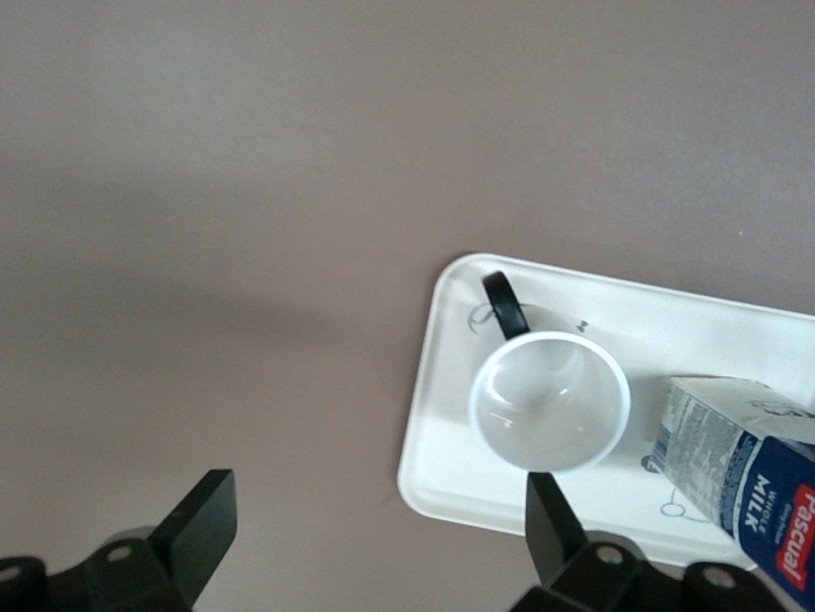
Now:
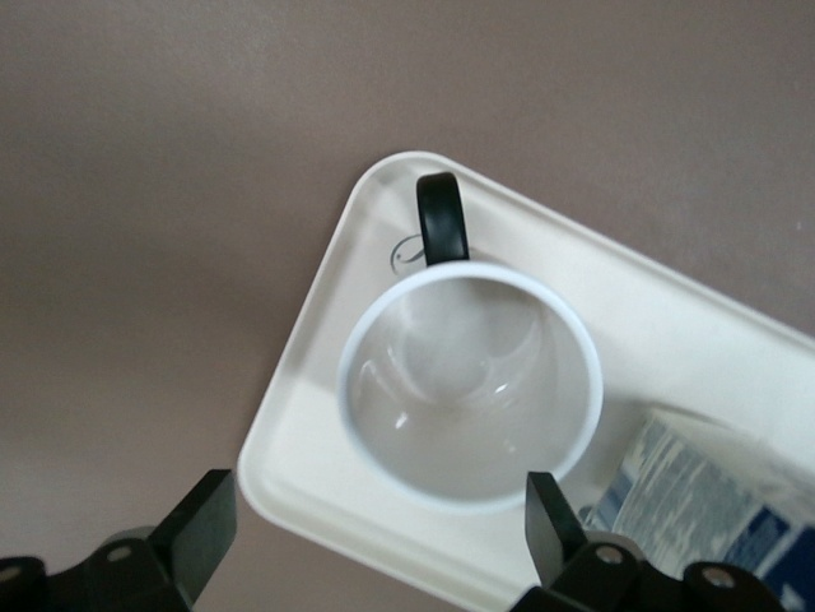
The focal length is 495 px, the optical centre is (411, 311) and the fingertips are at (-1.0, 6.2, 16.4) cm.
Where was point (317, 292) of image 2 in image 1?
[428, 359]
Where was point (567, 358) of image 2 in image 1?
[602, 368]
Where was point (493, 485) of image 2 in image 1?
[576, 456]
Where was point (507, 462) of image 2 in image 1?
[581, 439]
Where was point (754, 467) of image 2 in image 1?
[742, 405]
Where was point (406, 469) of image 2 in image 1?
[519, 459]
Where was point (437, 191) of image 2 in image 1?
[498, 289]
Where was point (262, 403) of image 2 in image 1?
[406, 439]
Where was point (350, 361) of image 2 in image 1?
[477, 405]
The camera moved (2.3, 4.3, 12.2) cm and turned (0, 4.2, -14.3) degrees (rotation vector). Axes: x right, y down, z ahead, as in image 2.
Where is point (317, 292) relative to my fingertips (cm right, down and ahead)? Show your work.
In image 1: (428, 359)
Lens distortion: small
Without the rotation = (428, 359) rotated by (0, -4.2, 14.3) degrees = (380, 357)
Parallax in y = 357 - 292 = 65 px
Pixels from centre = 357 - 311 = 46 px
Depth = (focal length × move down - pixels from centre × move ahead) / parallax = (495 × 4.3 - 46 × 12.2) / 65 = (2128.5 - 561.2) / 65 = 1567.3 / 65 = 24.1 cm
Right of the camera = (x - centre x) × depth / focal length = (317 - 411) × 24.1 / 495 = -4.6 cm
Down from the camera = (y - centre y) × depth / focal length = (292 - 311) × 24.1 / 495 = -0.9 cm
From the fingertips = (right, down, depth) - fingertips = (-4.6, -0.9, 24.1) - (-1.0, 6.2, 16.4) = (-3.6, -7.1, 7.7) cm
Would the fingertips close on that exact spot? no
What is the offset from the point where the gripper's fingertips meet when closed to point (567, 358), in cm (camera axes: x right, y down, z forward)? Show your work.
In image 1: (602, 368)
Lens distortion: small
Without the rotation = (602, 368) rotated by (0, -4.2, 14.3) degrees = (542, 407)
Parallax in y = 407 - 358 = 49 px
Pixels from centre = 407 - 311 = 96 px
Depth = (focal length × move down - pixels from centre × move ahead) / parallax = (495 × 4.3 - 96 × 12.2) / 49 = (2128.5 - 1171.2) / 49 = 957.3 / 49 = 19.5 cm
Right of the camera = (x - centre x) × depth / focal length = (567 - 411) × 19.5 / 495 = 6.1 cm
Down from the camera = (y - centre y) × depth / focal length = (358 - 311) × 19.5 / 495 = 1.9 cm
From the fingertips = (right, down, depth) - fingertips = (6.1, 1.9, 19.5) - (-1.0, 6.2, 16.4) = (7.1, -4.3, 3.1) cm
Would the fingertips close on that exact spot? no
